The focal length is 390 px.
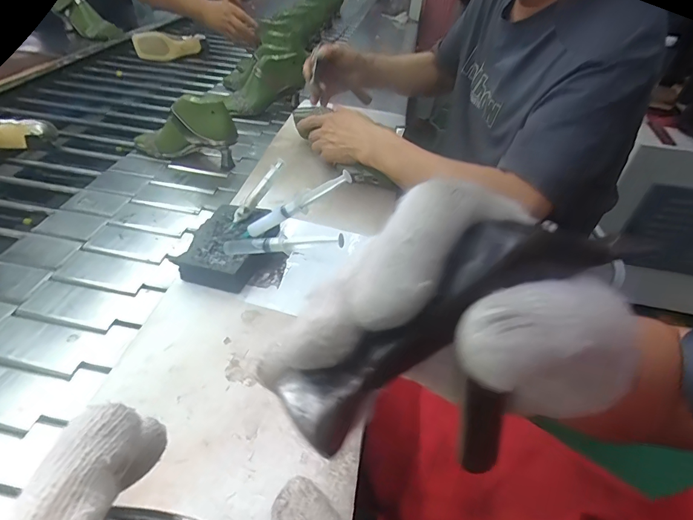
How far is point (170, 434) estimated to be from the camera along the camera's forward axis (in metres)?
0.345

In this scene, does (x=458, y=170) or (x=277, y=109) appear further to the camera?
(x=277, y=109)

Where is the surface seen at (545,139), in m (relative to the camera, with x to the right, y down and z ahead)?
(0.259, -0.156, 0.513)

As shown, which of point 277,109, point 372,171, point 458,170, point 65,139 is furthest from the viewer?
point 277,109

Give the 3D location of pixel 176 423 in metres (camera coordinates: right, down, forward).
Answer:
(-0.153, 0.147, 0.354)

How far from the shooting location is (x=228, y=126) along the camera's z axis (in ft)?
2.407

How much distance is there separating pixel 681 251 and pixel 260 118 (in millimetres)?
1394

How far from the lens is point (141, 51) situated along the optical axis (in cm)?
122.4

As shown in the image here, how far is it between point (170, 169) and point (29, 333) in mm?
417

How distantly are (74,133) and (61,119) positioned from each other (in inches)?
3.91

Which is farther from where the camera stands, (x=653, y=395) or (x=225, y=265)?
(x=225, y=265)

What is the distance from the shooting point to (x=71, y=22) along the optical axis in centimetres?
123.6

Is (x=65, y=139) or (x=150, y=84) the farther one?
(x=150, y=84)

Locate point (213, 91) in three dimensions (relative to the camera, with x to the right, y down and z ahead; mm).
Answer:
(-378, -477, 1116)

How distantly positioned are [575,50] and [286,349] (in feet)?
1.804

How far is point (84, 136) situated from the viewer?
87.4 centimetres

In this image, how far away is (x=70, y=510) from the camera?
10.0 centimetres

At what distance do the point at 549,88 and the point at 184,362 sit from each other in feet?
1.802

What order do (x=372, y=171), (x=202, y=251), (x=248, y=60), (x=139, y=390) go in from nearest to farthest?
(x=139, y=390)
(x=202, y=251)
(x=372, y=171)
(x=248, y=60)

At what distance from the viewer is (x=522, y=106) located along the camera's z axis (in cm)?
54.7

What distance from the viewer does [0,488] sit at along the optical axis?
354 mm

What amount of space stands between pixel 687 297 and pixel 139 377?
1.753 meters

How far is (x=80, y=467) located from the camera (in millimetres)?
109
